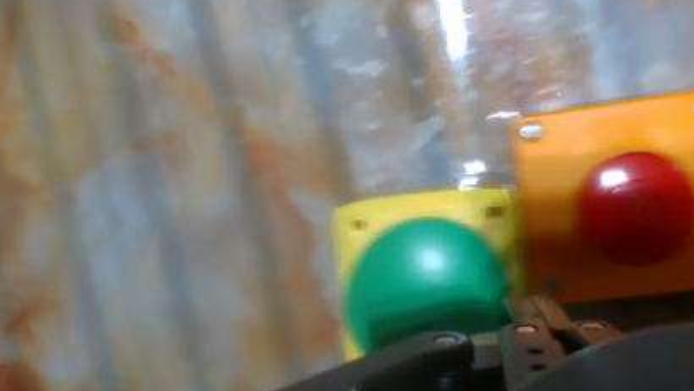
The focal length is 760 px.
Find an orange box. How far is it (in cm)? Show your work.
Pixel: (684, 126)
Opposite edges: (624, 102), (646, 295)
Span in the image = √((646 - 624)² + (295 - 102)²) = 194 px
Actual span ≈ 7.2 cm
Depth = focal length × actual span / span in the image = 760 × 7.2 / 194 = 28.2 cm
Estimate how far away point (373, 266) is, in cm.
27.0
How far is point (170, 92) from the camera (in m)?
0.366
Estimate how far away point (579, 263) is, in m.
0.285
